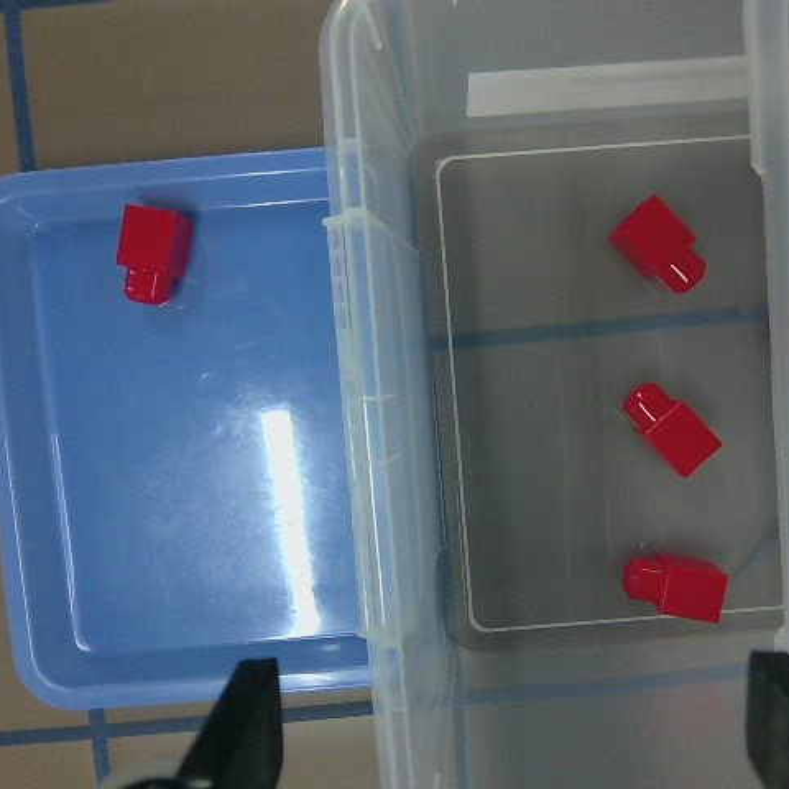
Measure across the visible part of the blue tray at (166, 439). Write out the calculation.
Real span ~ 33.6 cm
Edge pixels: (142, 163), (186, 699)
Span in pixels = sqrt((186 - 142)**2 + (699 - 163)**2) = 538 px
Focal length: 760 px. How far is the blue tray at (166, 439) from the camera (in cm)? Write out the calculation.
Depth = focal length * real span / span in pixels = 760 * 33.6 / 538 = 47.5 cm
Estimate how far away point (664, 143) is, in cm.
48.2
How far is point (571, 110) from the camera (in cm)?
45.7
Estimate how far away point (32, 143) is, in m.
0.486
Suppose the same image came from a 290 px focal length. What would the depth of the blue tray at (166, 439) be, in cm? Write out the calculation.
Depth = focal length * real span / span in pixels = 290 * 33.6 / 538 = 18.1 cm
